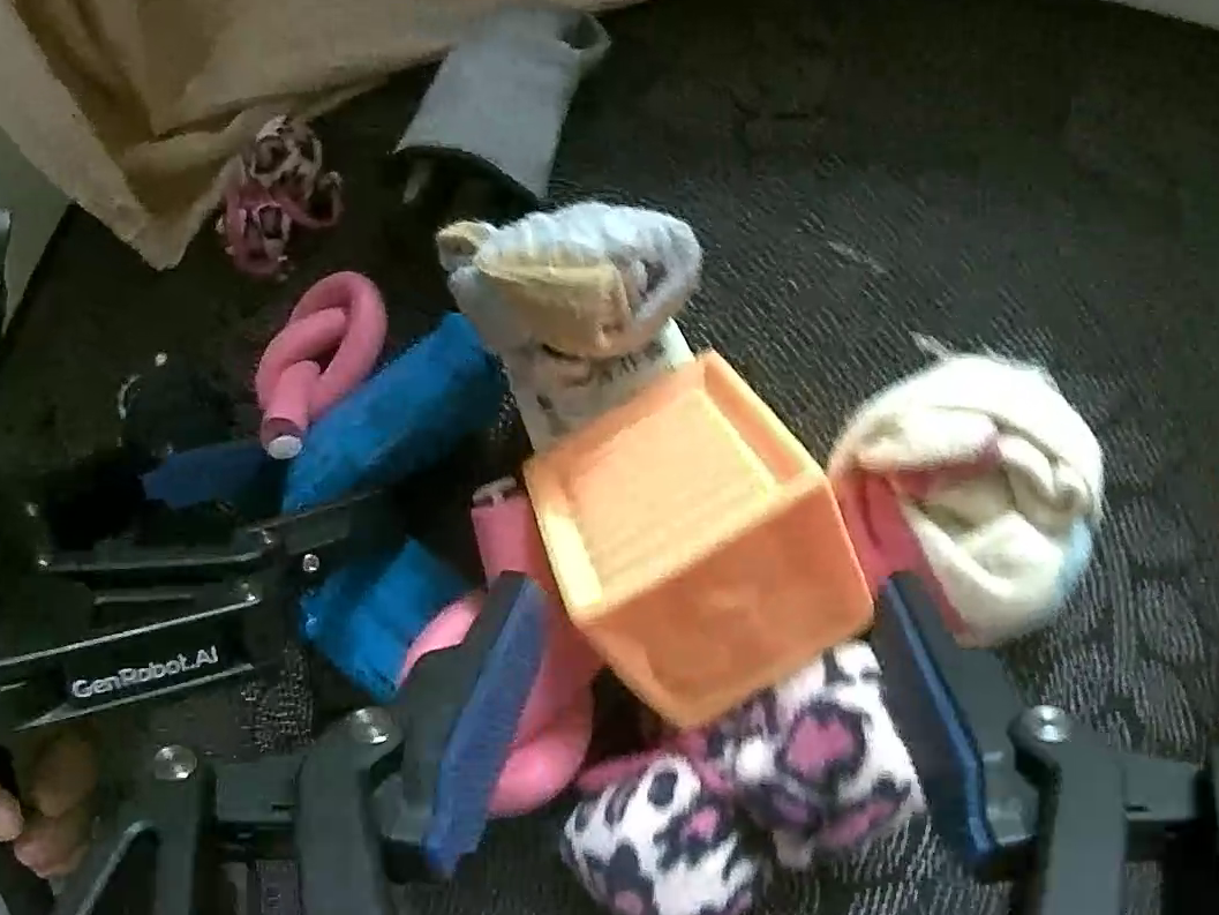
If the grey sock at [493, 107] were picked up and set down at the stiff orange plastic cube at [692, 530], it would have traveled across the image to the right.
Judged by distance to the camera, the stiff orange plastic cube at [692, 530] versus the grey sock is closer.
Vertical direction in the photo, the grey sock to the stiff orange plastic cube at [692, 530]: down.
